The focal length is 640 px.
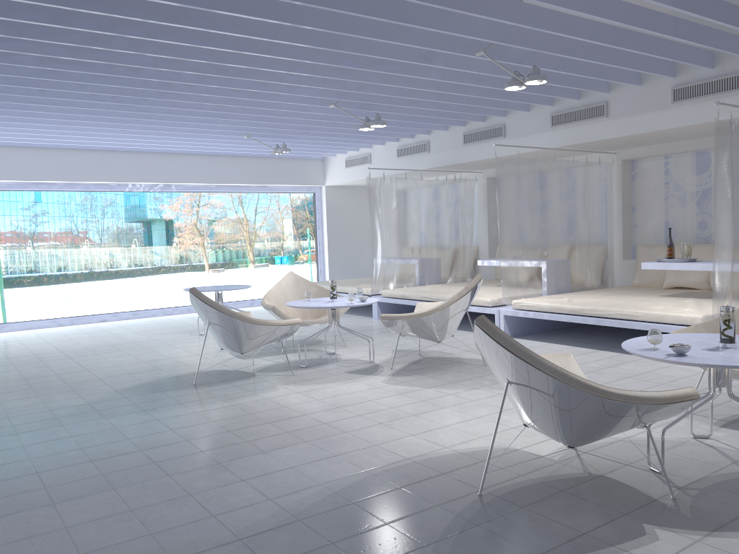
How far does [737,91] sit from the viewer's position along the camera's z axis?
5494 mm

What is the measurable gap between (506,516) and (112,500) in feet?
5.49

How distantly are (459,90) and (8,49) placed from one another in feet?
12.7

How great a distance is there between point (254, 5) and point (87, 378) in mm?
3346

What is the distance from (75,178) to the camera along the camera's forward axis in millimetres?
8844

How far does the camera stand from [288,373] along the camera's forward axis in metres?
5.26

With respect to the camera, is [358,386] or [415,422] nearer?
[415,422]

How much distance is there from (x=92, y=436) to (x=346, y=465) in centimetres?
162

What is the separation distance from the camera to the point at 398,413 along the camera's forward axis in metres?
3.95

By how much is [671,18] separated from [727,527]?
370 centimetres

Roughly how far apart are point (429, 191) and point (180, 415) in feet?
18.4

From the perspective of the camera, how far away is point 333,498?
2.71 meters

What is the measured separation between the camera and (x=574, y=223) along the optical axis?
23.8 ft

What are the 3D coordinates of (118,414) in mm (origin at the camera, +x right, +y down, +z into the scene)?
(-1639, 899, 4183)

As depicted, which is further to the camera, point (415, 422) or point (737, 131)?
point (737, 131)

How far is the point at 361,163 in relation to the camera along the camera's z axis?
33.3 ft

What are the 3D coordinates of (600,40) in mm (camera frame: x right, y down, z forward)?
(1695, -1737, 4704)

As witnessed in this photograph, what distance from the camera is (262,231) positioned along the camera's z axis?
40.8 feet

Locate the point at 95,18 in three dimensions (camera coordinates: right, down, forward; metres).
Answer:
(-1.72, -1.63, 4.03)

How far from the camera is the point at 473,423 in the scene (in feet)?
12.1

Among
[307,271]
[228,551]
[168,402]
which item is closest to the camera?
[228,551]

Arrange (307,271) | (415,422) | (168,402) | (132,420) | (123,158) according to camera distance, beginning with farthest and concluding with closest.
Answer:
(307,271), (123,158), (168,402), (132,420), (415,422)

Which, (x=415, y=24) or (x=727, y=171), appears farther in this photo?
(x=727, y=171)
